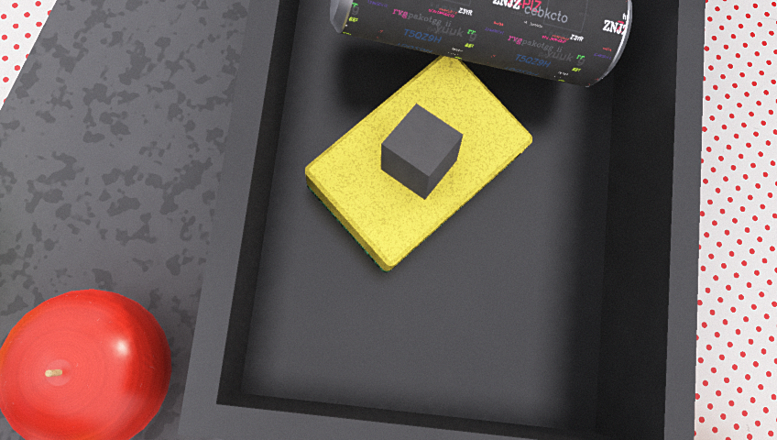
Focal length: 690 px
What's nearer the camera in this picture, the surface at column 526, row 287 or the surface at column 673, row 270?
the surface at column 673, row 270

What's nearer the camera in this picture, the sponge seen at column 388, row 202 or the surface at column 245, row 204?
the surface at column 245, row 204

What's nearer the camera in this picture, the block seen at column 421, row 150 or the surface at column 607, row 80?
the block seen at column 421, row 150

